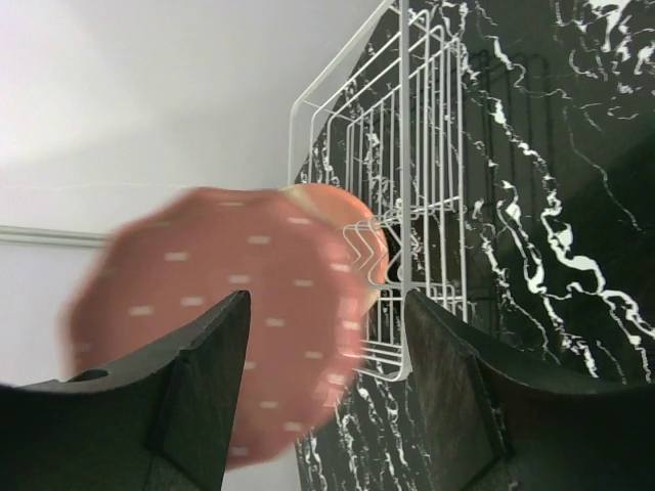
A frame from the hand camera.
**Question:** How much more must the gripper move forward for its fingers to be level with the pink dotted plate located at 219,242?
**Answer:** About 9.5 centimetres.

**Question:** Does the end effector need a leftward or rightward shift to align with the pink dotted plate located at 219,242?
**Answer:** Left.

